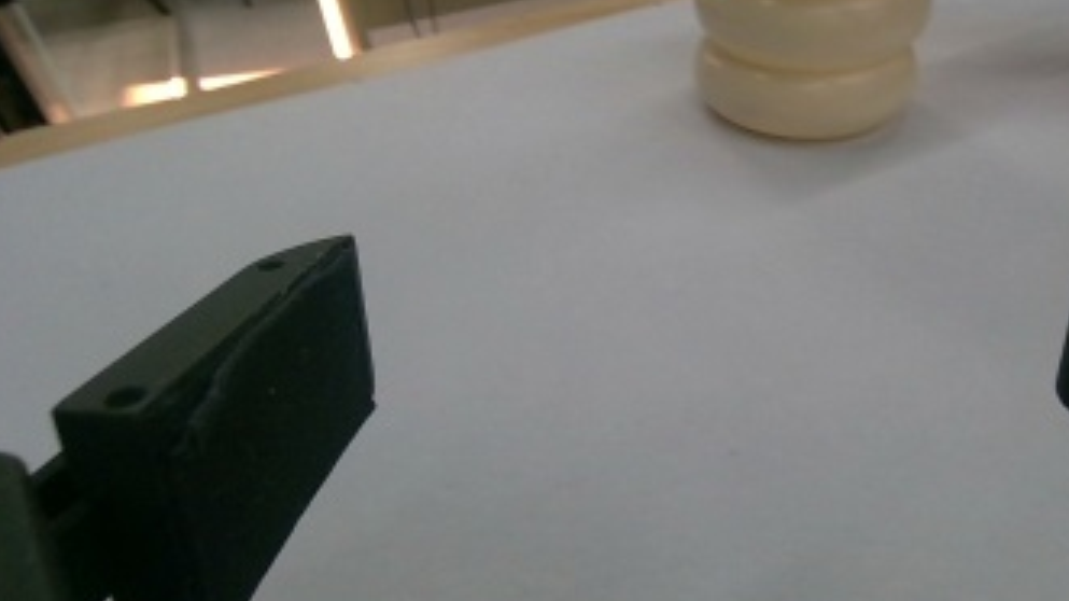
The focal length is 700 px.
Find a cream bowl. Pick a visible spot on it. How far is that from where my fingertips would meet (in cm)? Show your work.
Where the fingertips would meet: at (701, 261), depth ~ 11.2 cm
Cream bowl: at (841, 30), depth ~ 27.9 cm
Ahead = object depth - fingertip depth = 27.9 - 11.2 = 16.7 cm
Right of the fingertips ~ 7.1 cm
Down from the fingertips ~ -8.9 cm
Total distance = sqrt(ahead**2 + right**2 + down**2) = sqrt(16.7**2 + 7.1**2 + (-8.9)**2) = 20.2 cm
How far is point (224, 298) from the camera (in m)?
0.073
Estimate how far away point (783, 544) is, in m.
0.172
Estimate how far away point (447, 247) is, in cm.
27.5
